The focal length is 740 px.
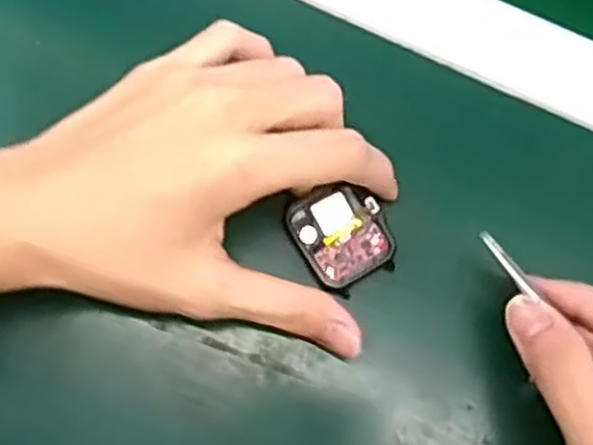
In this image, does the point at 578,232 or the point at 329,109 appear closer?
the point at 329,109

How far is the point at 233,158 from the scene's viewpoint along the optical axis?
0.870 feet

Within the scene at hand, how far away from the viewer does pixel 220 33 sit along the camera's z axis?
315 millimetres

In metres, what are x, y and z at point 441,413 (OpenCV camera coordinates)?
(0.061, 0.080, 0.312)

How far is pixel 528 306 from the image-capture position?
282mm

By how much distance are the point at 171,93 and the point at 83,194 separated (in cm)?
5.1

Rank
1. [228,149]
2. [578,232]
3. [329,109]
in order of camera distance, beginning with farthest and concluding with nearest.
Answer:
[578,232] → [329,109] → [228,149]

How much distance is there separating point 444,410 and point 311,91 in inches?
5.65

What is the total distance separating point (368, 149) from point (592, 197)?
230mm

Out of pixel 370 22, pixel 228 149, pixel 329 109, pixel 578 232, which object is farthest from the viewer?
pixel 370 22

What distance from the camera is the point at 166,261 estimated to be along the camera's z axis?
0.903 feet

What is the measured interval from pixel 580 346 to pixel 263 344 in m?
0.13

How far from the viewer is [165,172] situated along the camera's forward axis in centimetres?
26.8

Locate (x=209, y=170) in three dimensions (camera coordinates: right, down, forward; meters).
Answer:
(-0.031, -0.018, 0.264)

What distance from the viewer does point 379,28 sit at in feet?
1.68

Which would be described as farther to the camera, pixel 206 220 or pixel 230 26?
pixel 230 26

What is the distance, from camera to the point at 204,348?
1.040 feet

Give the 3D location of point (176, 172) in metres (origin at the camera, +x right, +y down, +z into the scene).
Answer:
(-0.043, -0.018, 0.267)

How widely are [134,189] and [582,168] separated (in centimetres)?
31.0

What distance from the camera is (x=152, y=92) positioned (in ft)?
0.95

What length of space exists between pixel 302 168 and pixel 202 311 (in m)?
0.07

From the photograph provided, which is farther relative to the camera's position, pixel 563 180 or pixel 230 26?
pixel 563 180

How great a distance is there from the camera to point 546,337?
0.28m
